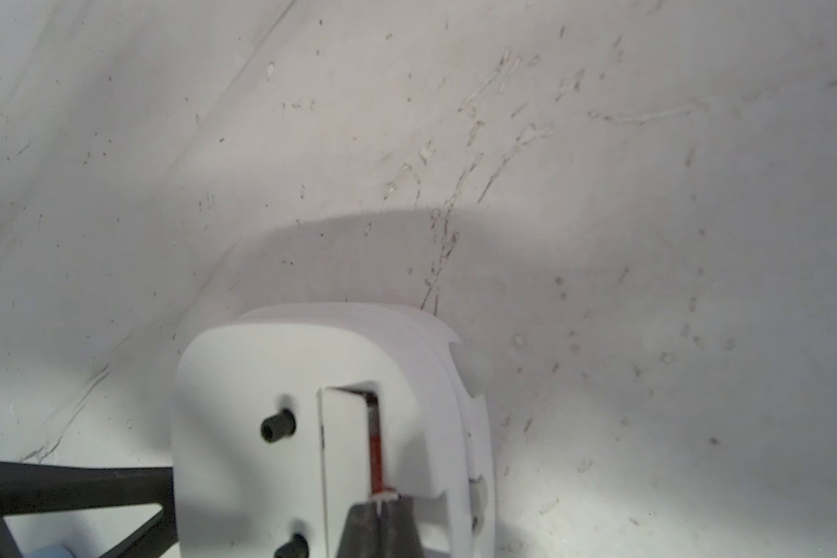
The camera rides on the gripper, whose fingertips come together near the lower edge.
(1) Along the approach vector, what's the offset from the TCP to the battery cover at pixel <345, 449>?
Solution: 1.6 centimeters.
